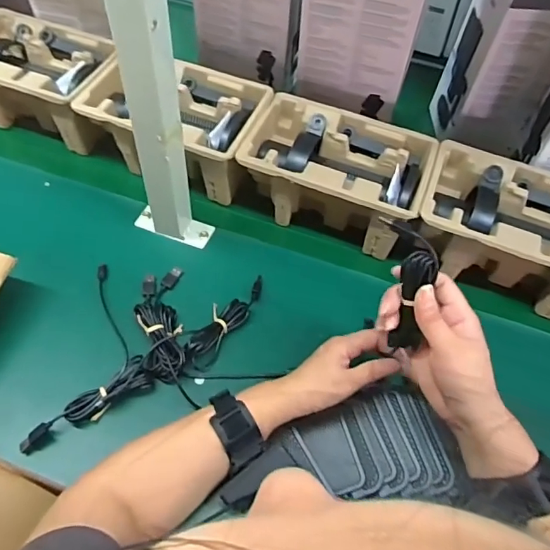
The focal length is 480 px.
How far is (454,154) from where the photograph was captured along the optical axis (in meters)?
0.620

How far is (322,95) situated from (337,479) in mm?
519

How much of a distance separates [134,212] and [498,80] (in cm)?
52.5

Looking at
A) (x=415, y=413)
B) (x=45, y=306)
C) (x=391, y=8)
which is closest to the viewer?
(x=415, y=413)

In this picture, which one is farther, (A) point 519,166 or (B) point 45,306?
(A) point 519,166

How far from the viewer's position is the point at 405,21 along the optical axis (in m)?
0.599

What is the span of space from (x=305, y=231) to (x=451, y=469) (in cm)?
34.5

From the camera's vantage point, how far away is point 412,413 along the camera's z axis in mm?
490

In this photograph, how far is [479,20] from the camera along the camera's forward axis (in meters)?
0.647

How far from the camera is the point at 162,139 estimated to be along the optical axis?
493 mm

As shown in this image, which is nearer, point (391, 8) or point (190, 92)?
point (391, 8)

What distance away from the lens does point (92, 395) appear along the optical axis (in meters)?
0.492

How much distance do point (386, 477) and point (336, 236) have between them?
0.325 m

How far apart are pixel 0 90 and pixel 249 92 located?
1.115 ft

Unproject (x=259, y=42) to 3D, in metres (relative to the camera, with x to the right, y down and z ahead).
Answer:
(-0.023, -0.349, 0.727)

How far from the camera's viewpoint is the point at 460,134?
31.19 inches

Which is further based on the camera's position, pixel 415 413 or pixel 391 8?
pixel 391 8

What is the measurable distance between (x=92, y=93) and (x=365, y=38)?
365 millimetres

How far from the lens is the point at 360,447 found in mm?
468

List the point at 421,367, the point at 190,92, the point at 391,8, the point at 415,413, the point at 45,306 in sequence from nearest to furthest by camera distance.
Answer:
the point at 421,367 → the point at 415,413 → the point at 45,306 → the point at 391,8 → the point at 190,92

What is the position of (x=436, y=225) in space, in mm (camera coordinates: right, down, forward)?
(183, -56, 548)

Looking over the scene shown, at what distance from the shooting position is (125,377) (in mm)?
498

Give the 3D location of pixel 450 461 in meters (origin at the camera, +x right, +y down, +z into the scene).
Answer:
(0.168, 0.179, 0.464)
